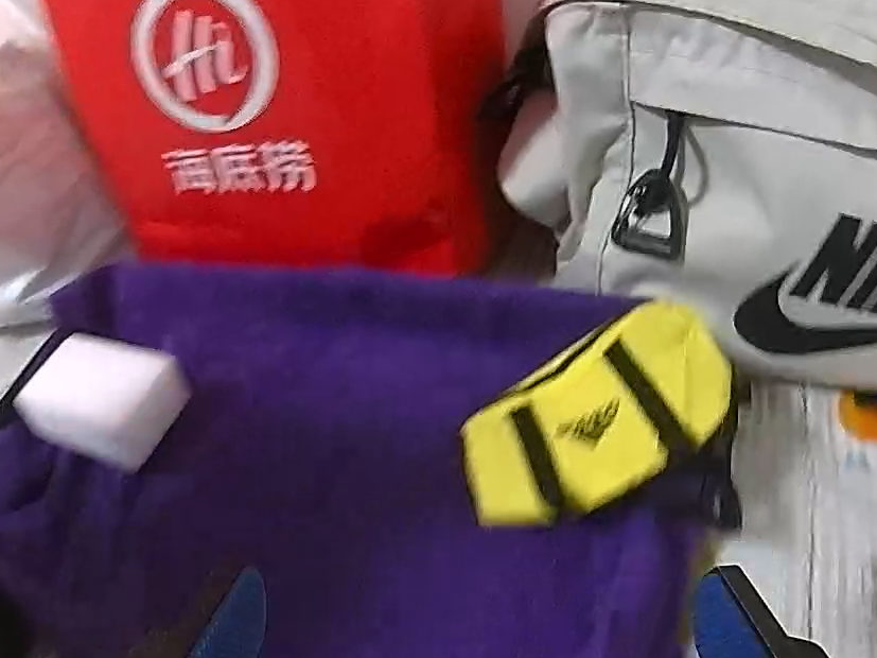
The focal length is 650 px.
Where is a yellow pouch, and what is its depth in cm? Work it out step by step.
Pixel: (634, 397)
Edge pixels: (473, 496), (718, 348)
Apparent span = √((718 - 473)² + (496 - 348)²) = 286 px
True span ≈ 10.6 cm
Depth = focal length × true span / apparent span = 650 × 10.6 / 286 = 24.1 cm
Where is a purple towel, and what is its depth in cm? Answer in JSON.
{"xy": [310, 460], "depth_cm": 28.7}
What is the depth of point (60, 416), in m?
0.265
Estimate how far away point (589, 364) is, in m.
0.263
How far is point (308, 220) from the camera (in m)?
0.321
